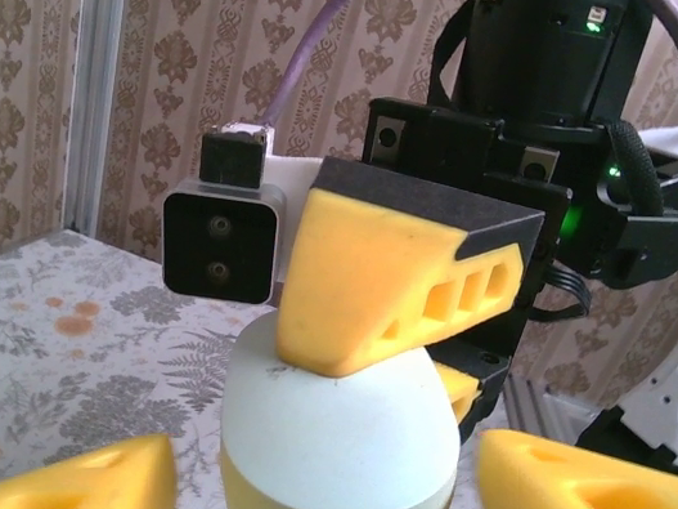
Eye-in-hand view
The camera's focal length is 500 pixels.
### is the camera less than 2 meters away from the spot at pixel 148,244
yep

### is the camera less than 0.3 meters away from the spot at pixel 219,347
nope

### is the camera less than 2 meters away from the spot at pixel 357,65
yep

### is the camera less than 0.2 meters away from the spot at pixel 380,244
yep

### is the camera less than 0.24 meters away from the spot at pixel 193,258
yep

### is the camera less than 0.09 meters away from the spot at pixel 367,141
nope

